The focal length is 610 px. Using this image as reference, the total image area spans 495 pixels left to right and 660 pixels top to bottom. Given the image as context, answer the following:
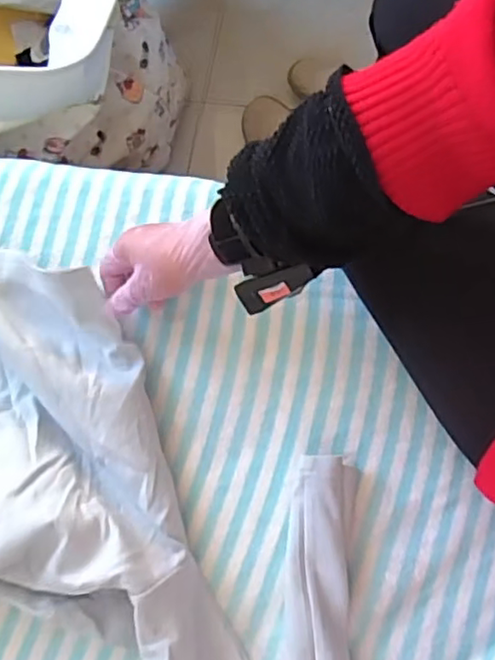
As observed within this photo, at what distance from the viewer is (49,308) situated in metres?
0.61

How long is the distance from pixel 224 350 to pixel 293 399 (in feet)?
0.26

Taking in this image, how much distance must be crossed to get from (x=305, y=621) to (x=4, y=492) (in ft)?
0.84

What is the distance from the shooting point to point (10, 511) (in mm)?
542

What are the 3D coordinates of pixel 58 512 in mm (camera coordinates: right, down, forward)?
(-144, 129, 535)

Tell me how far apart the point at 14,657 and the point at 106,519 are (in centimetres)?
14.1

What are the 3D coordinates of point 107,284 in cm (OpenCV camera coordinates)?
(-12.5, -5.1, 57.2)

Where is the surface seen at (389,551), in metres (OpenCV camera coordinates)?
(0.122, 0.172, 0.561)

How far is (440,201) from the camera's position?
1.260 feet

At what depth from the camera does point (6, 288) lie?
61.4cm

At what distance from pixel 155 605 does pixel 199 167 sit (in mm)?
818

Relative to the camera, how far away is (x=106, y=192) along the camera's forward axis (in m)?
0.62

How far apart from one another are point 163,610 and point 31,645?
0.13 m

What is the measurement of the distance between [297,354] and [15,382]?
0.26m

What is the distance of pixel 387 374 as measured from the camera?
1.929ft

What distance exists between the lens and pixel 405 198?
0.38 metres

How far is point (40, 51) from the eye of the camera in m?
0.96

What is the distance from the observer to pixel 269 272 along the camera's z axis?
493mm
